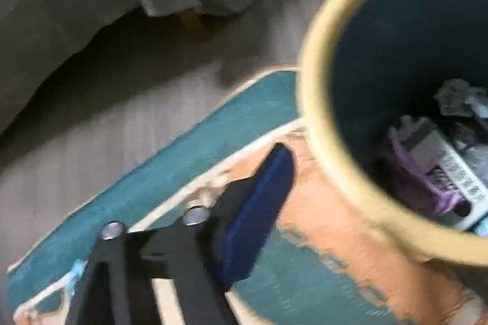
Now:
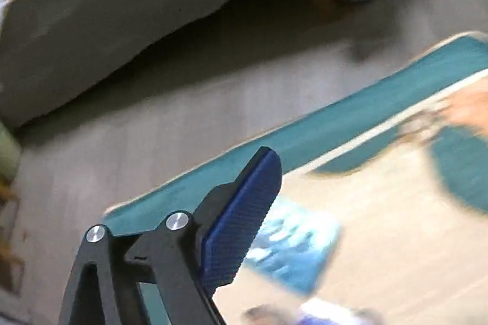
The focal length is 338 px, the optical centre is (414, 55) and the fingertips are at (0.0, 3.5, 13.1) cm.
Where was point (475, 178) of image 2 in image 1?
[263, 280]
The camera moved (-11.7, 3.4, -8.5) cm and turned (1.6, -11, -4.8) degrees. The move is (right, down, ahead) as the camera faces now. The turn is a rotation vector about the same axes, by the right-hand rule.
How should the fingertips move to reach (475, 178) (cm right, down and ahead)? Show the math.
Match in image 1: (263, 280)
Lens distortion: too large to triangulate
Estimated depth: about 24.9 cm
Right of the camera: about 4.7 cm
Down from the camera: about 9.7 cm
From the fingertips = (right, down, depth) - fingertips = (4.7, 9.7, 24.9) - (0.0, 3.5, 13.1) = (4.7, 6.2, 11.8) cm
Is that point where the fingertips would close? no
